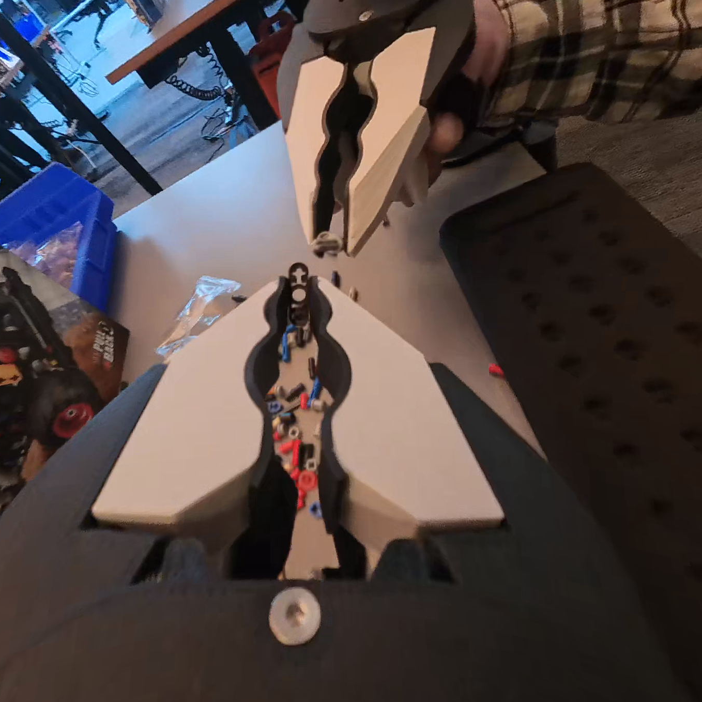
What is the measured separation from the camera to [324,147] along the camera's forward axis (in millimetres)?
176

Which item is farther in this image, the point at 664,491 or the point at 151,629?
the point at 664,491

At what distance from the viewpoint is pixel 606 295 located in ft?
0.73

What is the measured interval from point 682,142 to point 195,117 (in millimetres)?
2437

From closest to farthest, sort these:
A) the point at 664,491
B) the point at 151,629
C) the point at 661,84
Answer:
the point at 151,629, the point at 664,491, the point at 661,84

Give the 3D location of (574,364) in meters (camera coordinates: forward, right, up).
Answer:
(0.211, 0.102, -0.005)

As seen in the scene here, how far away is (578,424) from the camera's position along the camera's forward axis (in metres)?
0.20

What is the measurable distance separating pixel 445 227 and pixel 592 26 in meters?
0.13

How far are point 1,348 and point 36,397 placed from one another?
42mm

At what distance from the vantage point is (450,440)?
3.16 inches

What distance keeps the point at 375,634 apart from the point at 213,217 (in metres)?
0.45

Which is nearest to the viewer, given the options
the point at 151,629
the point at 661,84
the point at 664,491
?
the point at 151,629

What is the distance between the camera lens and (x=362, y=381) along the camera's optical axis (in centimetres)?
9.1

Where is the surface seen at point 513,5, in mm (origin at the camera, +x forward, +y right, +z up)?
(226, 86, 187)

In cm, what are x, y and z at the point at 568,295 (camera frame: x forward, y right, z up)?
(22.8, 10.9, 3.0)

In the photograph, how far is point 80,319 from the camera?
33.6cm

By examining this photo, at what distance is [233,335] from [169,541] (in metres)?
0.05

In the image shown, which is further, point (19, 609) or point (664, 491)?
point (664, 491)

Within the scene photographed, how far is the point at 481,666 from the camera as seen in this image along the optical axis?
0.05 m

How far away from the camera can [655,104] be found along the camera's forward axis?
0.28m

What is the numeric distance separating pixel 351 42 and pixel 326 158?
0.07m

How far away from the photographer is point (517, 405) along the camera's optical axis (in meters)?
0.23
